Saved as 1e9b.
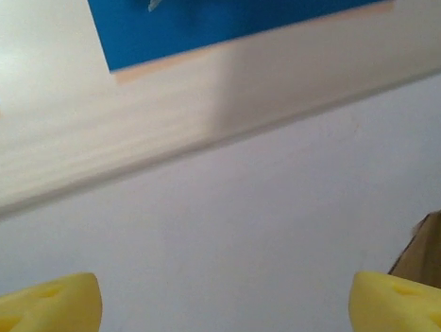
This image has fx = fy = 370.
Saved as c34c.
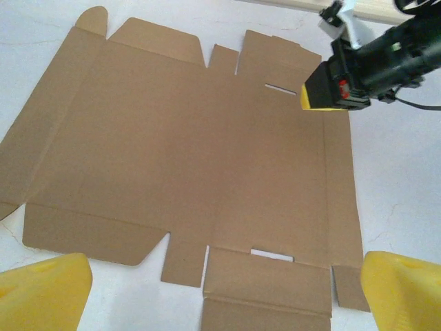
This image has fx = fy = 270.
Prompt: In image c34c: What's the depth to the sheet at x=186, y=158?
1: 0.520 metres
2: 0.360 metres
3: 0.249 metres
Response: 2

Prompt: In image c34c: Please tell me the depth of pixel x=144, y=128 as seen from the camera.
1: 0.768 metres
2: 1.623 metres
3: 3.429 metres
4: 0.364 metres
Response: 4

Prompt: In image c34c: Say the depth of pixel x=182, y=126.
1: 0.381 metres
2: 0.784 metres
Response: 1

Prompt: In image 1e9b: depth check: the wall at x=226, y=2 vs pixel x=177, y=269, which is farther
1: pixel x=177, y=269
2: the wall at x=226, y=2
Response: 2

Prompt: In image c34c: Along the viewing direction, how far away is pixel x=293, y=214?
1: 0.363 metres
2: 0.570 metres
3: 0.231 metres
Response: 1

